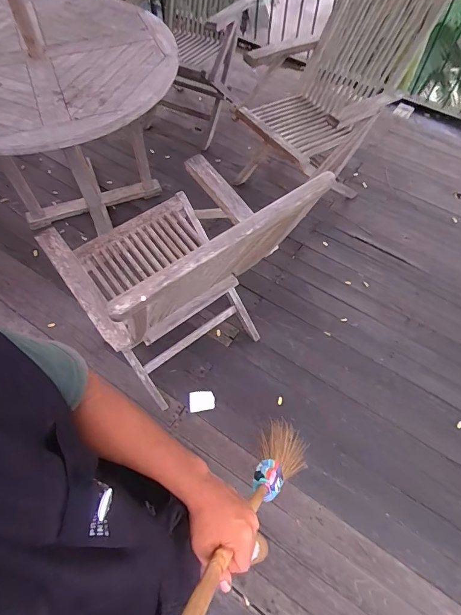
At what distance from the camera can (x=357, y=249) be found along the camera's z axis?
188.8 centimetres

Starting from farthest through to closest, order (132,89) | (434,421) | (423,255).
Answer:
(423,255) > (434,421) > (132,89)

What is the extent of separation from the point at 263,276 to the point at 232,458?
80.8cm

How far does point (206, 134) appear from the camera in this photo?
7.441ft

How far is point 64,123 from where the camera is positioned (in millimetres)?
1050

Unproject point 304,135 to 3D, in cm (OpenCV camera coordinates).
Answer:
(34.0, -79.0, 164.3)

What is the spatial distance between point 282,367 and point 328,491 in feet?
1.617

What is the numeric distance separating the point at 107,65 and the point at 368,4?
1190 millimetres

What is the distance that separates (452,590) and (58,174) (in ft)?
8.339

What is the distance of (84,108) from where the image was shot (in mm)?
1099

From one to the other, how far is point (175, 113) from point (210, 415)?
1.920 metres

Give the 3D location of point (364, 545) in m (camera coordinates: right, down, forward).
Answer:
(0.455, 0.809, 1.239)

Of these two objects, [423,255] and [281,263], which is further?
[423,255]

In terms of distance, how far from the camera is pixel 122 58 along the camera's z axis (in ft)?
4.076

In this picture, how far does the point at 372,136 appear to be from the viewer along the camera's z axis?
2.316 meters

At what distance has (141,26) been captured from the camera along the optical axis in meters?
1.281

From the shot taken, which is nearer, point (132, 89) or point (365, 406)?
point (132, 89)

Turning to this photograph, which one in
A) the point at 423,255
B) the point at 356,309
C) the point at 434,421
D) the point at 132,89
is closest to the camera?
the point at 132,89

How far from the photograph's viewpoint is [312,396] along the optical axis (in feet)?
4.952

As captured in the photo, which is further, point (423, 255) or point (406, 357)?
point (423, 255)

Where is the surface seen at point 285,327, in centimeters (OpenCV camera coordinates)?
(24.9, 9.0, 163.0)

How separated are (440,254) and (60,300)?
6.585ft

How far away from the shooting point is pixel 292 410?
4.836 ft
